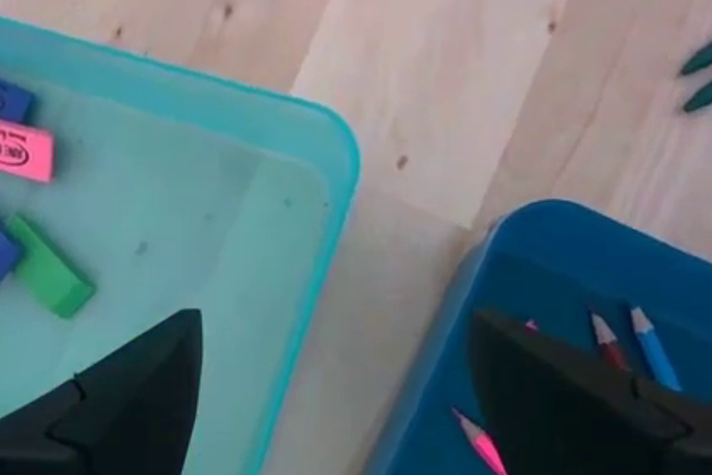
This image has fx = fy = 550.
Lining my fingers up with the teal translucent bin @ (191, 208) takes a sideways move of 5.3 cm left.
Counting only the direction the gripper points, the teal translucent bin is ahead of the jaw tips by 13.3 cm.
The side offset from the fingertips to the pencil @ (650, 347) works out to 13.3 cm right.
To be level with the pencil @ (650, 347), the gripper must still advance 9.0 cm.
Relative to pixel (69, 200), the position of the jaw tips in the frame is lower.
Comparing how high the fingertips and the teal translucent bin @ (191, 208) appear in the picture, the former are lower.
